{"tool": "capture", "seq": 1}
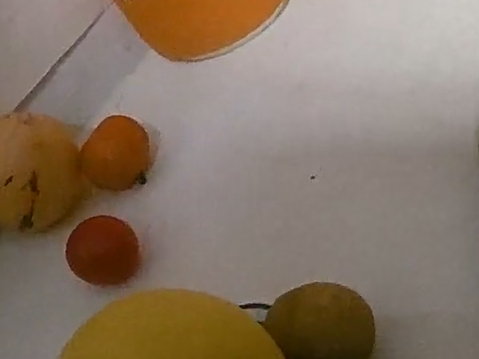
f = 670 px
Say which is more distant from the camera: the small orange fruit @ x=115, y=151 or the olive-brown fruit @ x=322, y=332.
the small orange fruit
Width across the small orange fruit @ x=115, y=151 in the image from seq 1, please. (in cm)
3.0 centimeters
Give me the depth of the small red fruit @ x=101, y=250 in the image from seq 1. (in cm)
22.8 centimeters
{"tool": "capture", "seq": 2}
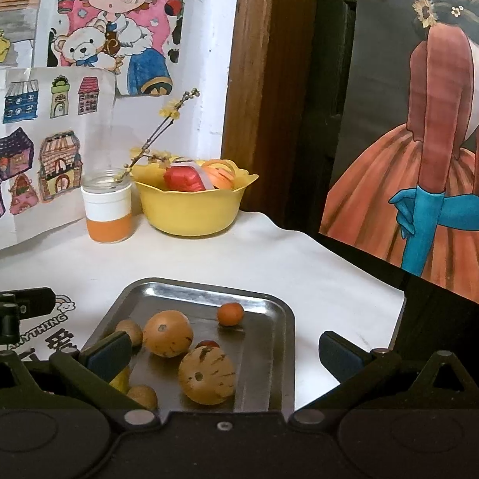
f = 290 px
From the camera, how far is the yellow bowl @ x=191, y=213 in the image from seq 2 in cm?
43.9 centimeters
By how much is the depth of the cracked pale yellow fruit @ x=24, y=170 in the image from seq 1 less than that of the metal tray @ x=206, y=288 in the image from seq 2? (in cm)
11.3 centimeters
